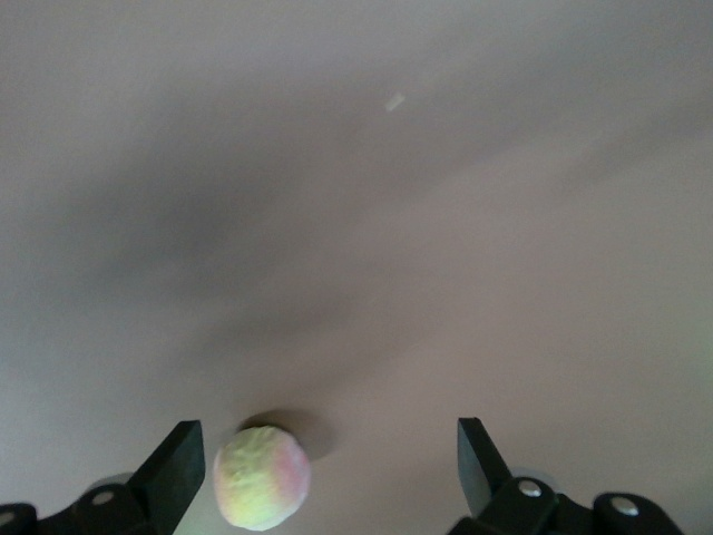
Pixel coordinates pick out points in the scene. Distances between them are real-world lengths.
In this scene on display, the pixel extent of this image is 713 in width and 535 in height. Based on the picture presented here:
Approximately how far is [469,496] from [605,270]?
0.758 ft

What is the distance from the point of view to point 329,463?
1.335 feet

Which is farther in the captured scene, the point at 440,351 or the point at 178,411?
the point at 178,411

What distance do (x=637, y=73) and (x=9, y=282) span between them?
41.0 centimetres

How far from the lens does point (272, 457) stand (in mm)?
339

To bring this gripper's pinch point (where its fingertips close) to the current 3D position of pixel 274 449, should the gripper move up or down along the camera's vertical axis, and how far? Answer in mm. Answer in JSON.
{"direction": "down", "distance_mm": 85}

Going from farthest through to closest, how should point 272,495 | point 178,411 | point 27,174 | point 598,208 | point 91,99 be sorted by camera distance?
point 178,411
point 272,495
point 598,208
point 27,174
point 91,99

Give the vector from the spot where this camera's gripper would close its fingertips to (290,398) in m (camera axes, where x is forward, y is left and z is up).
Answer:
(0.194, 0.047, -0.048)

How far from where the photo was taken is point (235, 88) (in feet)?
0.751

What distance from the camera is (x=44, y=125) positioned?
235 mm

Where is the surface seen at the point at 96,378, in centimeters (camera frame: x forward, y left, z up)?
(33.8, 20.8, -8.6)

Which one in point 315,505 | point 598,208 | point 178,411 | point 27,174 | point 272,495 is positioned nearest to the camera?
point 27,174

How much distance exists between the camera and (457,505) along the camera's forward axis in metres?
0.460

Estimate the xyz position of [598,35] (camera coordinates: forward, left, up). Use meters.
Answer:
(0.224, -0.125, 0.123)

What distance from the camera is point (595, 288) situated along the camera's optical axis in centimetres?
31.2

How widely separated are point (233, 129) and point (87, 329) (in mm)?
190

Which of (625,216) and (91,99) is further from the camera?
(625,216)

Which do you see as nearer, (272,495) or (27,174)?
(27,174)

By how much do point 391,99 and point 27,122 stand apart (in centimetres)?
20.0

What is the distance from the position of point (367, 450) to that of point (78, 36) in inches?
14.66

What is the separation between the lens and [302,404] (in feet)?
1.191

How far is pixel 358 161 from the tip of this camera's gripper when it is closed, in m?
0.153

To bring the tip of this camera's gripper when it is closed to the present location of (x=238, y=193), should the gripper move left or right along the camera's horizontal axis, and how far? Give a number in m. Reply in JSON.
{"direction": "left", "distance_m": 0.062}

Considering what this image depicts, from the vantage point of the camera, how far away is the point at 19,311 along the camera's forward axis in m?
0.300

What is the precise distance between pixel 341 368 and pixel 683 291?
26.4 centimetres

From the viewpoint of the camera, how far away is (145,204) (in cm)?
26.2

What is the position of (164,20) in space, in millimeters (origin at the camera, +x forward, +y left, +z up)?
(211, 96, 123)
